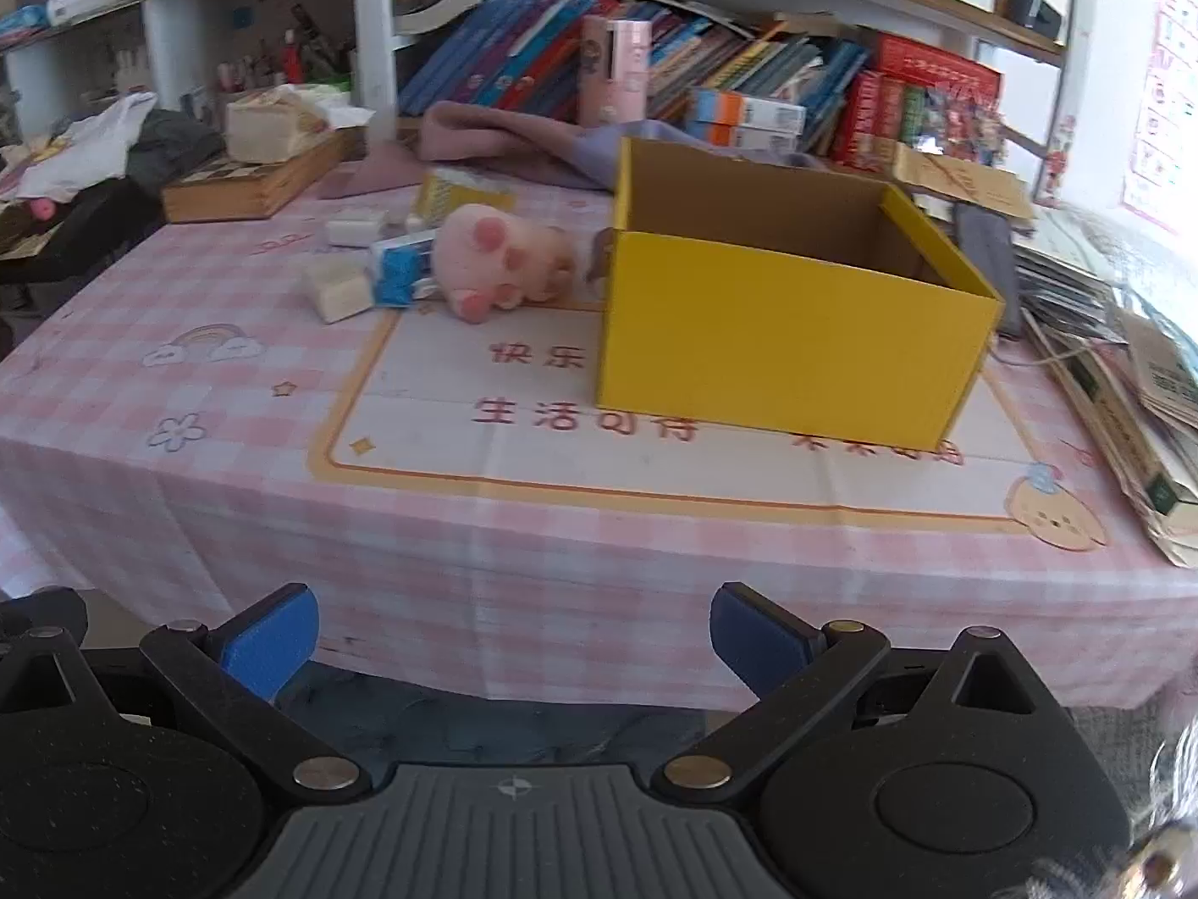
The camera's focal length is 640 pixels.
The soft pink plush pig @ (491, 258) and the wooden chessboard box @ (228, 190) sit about fifteen inches from each other.
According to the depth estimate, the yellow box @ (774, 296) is twelve inches from the camera.
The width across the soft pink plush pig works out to four inches.
